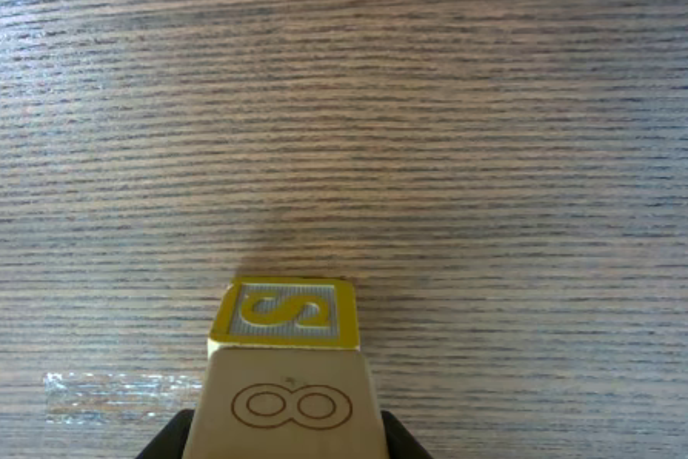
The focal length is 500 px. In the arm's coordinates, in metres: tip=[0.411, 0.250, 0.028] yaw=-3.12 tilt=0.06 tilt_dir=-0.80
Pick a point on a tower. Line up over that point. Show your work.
Tower: at (290, 415)
Where the gripper would land: (292, 330)
Offset right in the image ≈ 0.001 m
Offset up in the image ≈ 0.015 m (as if seen from straight overhead; perspective puts the point's pixel below the landing spot)
Image right, in the arm's axes = (cos(yaw), sin(yaw)) = (cos(-3.12), sin(-3.12)) = (-1.000, -0.022)
Image up, in the arm's axes = (-sin(yaw), cos(yaw)) = (0.022, -1.000)
Move = offset right × image right + offset up × image up = 0.001 × (-1.000, -0.022) + 0.015 × (0.022, -1.000) = (-0.001, -0.015) m
Target = tip + move = (0.411, 0.250) + (-0.001, -0.015) = (0.410, 0.235) m
Length of the move = √((-0.001)² + (-0.015)²) = 0.015 m
Lined up already (within 0.02 m)? 0.015 < 0.02, so yes
